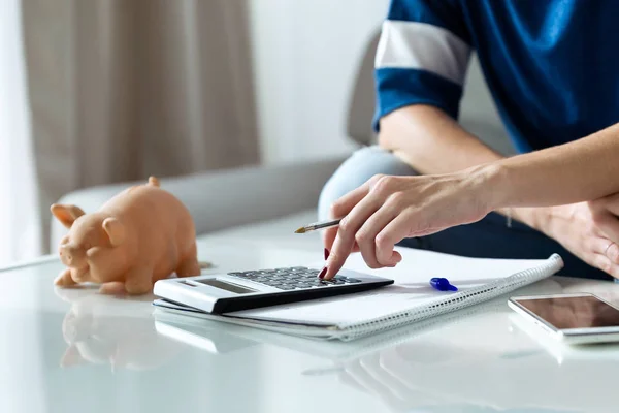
width (the piggy bank at pixel (128,241)): 0.089 metres.
real length of the spiral notebook at pixel (391,297): 0.325 metres.
max dimension of the calculator at pixel (260,287): 0.191 metres.
proximity winner the piggy bank at pixel (128,241) vs the gray couch at pixel (292,178): The piggy bank.
depth to the spiral notebook at pixel (391,297): 0.955 metres.
